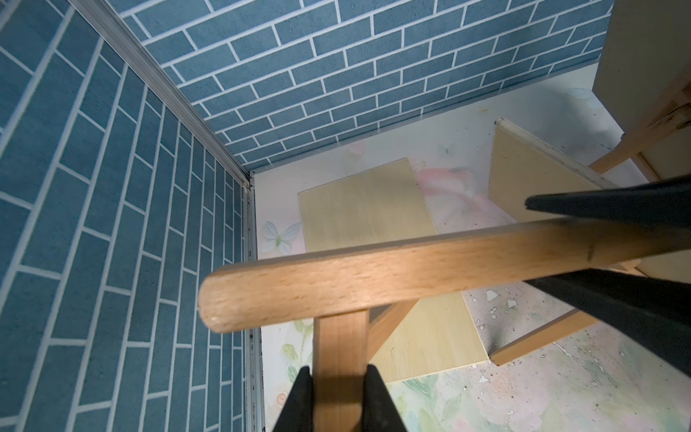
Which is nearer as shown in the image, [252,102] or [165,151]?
[165,151]

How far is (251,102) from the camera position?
1.878 ft

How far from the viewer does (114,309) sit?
1.027 ft

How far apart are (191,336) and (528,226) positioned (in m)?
0.500

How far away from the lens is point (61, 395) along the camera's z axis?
0.794 feet

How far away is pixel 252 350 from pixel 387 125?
651 mm

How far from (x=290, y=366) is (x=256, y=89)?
1.872 ft

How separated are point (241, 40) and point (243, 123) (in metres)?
0.187

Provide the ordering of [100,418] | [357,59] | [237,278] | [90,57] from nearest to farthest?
[237,278] → [100,418] → [90,57] → [357,59]

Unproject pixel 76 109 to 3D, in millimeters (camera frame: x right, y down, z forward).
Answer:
(-355, -157, 329)

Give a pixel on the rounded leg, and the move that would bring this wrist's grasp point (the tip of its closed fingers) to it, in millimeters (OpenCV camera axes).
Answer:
(374,277), offset (11, -38, -23)

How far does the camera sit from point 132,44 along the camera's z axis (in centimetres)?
41.9

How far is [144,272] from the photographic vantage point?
367 millimetres

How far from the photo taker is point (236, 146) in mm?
673

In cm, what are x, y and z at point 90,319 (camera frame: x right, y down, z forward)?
(-29.1, 9.6, 28.4)

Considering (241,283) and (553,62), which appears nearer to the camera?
(241,283)

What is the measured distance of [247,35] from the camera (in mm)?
456

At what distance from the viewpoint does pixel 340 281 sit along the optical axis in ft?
0.234
